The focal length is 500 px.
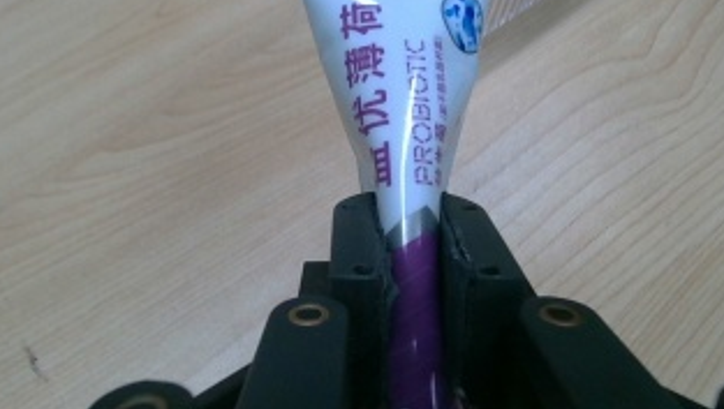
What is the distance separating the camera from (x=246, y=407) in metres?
0.055

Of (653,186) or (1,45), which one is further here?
(1,45)

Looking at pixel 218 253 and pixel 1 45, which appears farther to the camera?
pixel 1 45

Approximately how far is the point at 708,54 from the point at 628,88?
45mm

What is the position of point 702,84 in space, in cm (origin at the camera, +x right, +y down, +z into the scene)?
(15.2, -5.4, 22.6)

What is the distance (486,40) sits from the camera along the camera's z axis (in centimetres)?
23.5

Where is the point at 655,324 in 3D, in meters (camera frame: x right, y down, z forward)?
(0.111, 0.045, 0.189)

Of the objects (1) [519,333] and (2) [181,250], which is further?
(2) [181,250]

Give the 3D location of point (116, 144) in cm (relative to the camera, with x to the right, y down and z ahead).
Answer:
(-10.8, -2.6, 21.8)

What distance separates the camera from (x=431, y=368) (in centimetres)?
8.7

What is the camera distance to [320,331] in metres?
0.068

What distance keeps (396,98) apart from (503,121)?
0.143 metres

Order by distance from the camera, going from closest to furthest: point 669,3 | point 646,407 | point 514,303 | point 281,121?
point 646,407 → point 514,303 → point 281,121 → point 669,3

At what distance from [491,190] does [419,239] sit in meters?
0.126

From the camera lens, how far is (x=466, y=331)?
0.079m

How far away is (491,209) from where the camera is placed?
20.6 centimetres

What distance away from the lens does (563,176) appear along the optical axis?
211mm

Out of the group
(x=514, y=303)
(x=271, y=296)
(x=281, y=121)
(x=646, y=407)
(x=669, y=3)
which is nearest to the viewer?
(x=646, y=407)

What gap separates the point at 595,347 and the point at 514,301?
15 mm

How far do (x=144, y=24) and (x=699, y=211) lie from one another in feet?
0.858

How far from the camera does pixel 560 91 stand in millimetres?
225

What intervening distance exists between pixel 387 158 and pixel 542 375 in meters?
0.044

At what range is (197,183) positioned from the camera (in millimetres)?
212
